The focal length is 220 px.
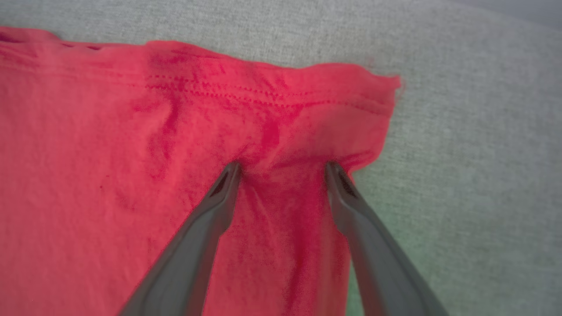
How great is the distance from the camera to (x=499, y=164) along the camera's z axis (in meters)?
0.098

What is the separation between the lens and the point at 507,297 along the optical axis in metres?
0.095

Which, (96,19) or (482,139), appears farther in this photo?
(96,19)

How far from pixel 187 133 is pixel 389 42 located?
12.1 cm

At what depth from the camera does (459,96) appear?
0.353ft

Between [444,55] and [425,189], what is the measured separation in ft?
0.238

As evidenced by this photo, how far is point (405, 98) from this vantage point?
0.112m

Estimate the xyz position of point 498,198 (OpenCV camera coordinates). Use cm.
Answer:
(10.5, 2.0, 9.9)

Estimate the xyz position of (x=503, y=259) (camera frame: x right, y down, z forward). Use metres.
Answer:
(0.106, 0.049, 0.096)

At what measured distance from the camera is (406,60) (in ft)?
0.372

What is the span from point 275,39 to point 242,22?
0.023 metres

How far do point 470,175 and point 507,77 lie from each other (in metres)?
0.058

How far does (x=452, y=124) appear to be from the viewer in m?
0.107

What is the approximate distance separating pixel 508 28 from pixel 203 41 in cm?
17.3

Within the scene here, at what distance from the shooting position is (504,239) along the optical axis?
0.096m

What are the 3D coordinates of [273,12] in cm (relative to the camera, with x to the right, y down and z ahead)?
(-0.4, -8.4, 12.4)

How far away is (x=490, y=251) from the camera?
0.098 meters

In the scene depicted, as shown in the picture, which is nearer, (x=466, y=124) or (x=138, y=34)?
(x=466, y=124)

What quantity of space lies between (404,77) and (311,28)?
2.29 inches

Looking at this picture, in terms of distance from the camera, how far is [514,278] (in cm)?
9.5
